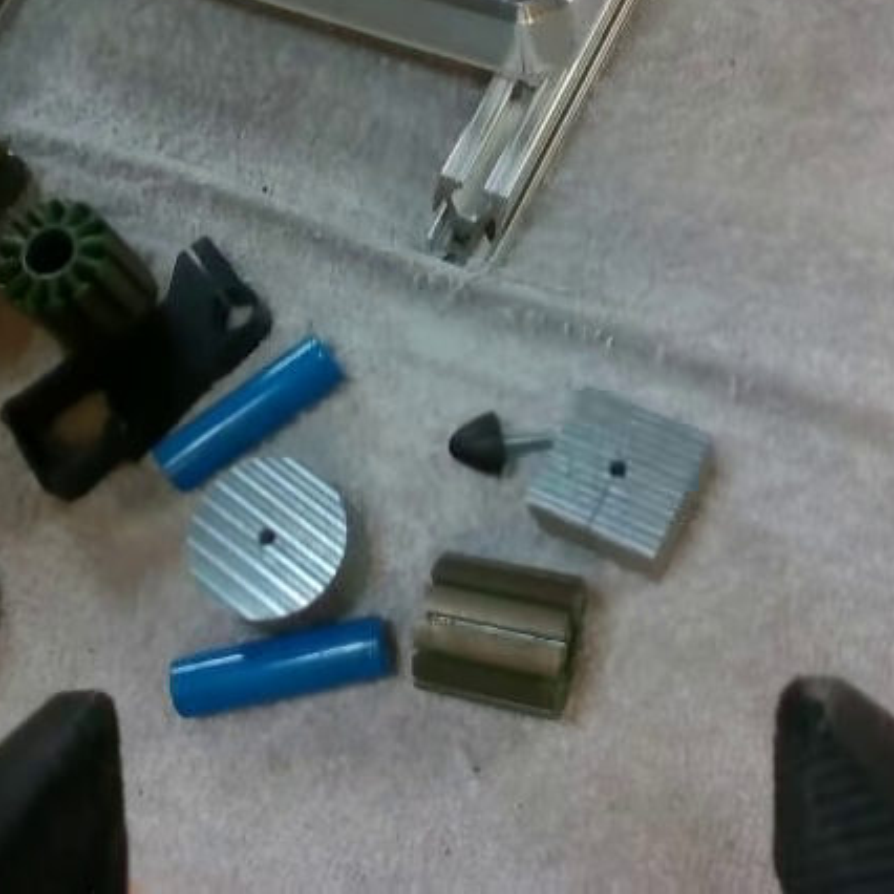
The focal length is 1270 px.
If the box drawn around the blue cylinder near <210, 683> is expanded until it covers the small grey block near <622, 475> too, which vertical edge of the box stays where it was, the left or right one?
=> left
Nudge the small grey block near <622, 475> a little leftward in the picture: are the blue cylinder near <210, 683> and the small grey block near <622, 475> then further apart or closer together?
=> closer together
